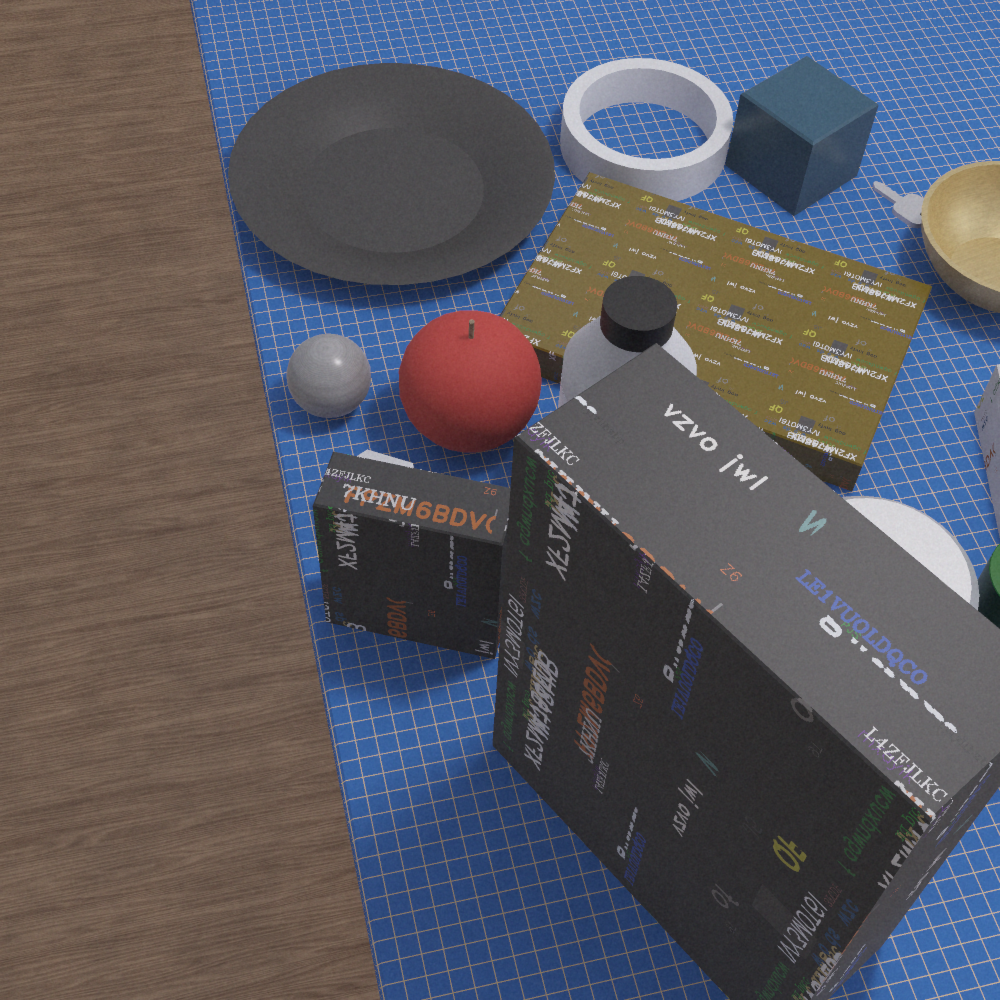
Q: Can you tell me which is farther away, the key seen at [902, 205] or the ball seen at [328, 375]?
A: key
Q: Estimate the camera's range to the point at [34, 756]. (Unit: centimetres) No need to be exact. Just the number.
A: 160
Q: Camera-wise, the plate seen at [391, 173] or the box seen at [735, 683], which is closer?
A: box
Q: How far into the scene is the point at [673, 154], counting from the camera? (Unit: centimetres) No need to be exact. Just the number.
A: 82
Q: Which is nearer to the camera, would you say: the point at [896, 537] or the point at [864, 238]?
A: point at [896, 537]
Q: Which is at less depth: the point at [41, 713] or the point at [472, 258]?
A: point at [472, 258]
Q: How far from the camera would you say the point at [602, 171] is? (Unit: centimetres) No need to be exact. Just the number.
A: 79
